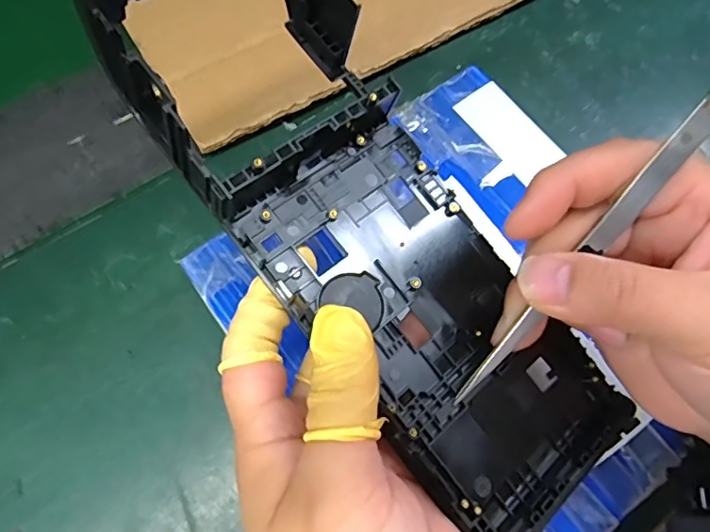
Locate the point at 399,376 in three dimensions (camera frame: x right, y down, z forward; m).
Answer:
(0.015, 0.036, 0.175)

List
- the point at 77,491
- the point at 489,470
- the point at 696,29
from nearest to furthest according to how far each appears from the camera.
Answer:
the point at 489,470 → the point at 77,491 → the point at 696,29

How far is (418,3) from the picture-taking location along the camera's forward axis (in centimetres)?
30.5

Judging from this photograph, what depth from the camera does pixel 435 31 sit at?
29.7 centimetres

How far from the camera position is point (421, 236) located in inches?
7.58

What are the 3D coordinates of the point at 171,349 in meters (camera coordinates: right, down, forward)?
(-0.081, 0.037, 0.242)

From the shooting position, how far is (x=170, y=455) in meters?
0.228

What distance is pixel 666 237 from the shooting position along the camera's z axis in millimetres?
161

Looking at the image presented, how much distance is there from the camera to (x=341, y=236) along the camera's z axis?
18.6 centimetres

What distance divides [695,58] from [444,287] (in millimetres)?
249

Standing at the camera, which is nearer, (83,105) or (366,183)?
(366,183)

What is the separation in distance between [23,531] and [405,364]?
0.170 metres

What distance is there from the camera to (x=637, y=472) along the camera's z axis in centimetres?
22.7

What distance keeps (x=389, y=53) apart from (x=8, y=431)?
0.254 metres

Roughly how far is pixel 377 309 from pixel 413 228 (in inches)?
1.32

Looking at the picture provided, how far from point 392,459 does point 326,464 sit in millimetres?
46

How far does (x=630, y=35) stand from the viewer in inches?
12.36

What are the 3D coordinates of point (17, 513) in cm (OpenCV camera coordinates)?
(-13.4, 9.8, 22.1)

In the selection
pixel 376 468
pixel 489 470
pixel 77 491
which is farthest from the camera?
pixel 77 491

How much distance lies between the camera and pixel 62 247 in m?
0.257

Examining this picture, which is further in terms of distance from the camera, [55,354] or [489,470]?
[55,354]

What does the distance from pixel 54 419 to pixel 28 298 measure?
5.8 cm

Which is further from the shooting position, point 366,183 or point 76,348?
point 76,348
